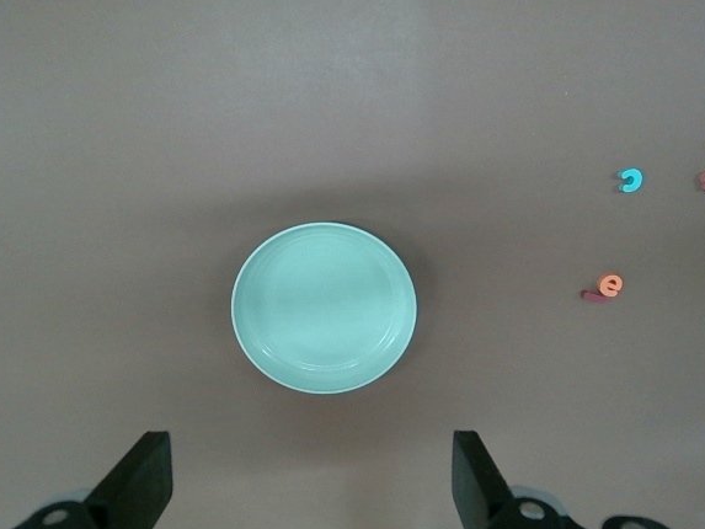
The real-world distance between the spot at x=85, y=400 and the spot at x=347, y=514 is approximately 0.357 m.
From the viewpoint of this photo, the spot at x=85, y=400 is 0.555 m away.
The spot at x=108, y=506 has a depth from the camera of 0.113 m.
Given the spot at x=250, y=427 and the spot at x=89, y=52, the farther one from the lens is the spot at x=250, y=427.
